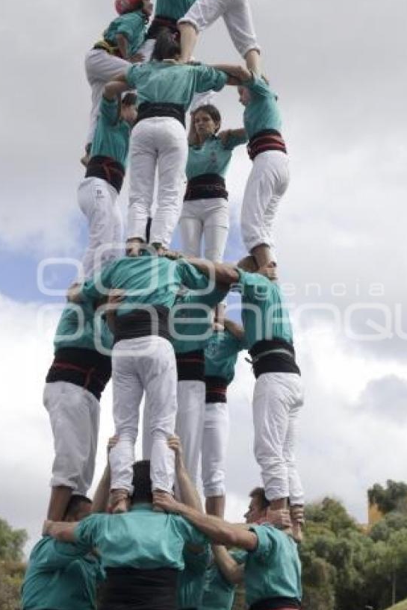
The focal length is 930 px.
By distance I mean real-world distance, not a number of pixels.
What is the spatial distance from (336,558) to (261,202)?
29254 millimetres

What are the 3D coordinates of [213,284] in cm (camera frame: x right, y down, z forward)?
(10, -19, 864)

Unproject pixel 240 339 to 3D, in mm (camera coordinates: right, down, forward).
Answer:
(376, 352, 9543)

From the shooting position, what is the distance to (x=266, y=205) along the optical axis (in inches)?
391

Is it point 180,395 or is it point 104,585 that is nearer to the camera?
point 104,585

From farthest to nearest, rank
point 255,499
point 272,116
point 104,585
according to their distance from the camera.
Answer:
point 272,116 > point 255,499 > point 104,585

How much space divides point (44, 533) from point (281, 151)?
474 cm

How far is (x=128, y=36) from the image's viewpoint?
11047 mm

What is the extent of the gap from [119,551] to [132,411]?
1272mm

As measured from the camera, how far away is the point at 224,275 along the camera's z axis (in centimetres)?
866

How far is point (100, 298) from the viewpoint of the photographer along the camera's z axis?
8554 mm

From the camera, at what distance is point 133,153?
918 centimetres

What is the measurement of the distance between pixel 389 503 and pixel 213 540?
57179mm

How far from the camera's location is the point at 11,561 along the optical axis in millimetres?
40046

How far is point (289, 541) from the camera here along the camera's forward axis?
804 centimetres

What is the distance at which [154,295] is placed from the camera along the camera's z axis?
7978 mm

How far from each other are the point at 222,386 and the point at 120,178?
264cm

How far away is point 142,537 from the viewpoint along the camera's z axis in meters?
7.02

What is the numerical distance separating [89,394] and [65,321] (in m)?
0.74

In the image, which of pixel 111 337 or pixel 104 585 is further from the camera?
pixel 111 337

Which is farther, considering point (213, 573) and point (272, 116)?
point (272, 116)

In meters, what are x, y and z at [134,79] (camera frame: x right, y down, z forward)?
(-0.70, -2.26, 9.36)

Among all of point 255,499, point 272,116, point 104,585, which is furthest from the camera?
point 272,116
